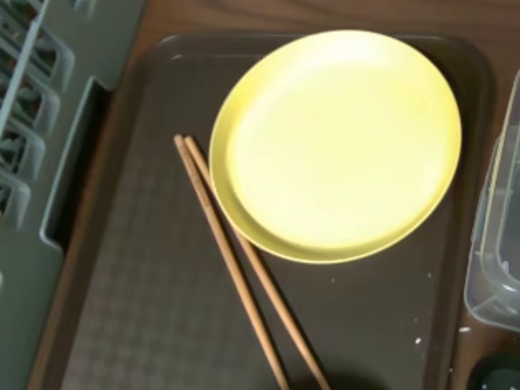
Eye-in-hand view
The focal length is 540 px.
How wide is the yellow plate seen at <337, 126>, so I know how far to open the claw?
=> 0.184 m
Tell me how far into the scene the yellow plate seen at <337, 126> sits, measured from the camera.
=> 0.413 m
